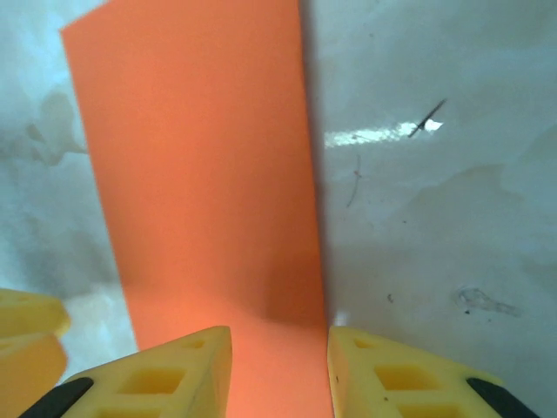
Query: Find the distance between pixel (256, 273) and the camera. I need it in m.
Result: approximately 0.108 m
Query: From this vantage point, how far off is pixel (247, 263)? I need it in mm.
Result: approximately 109 mm
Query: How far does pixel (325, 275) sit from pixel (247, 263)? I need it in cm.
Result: approximately 2.6 cm
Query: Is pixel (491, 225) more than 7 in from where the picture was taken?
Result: no
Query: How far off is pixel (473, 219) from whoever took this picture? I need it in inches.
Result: approximately 2.9 in
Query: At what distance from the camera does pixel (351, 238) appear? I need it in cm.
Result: approximately 9.0 cm
